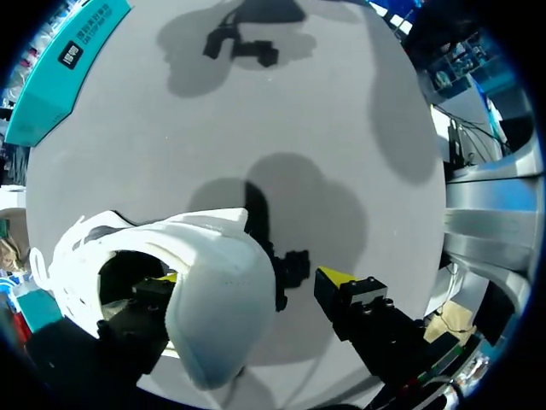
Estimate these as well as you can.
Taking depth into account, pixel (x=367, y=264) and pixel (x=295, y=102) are 18.1 centimeters apart.
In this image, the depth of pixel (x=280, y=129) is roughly 15.7 centimeters.
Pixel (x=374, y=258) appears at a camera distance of 16.2 centimeters.
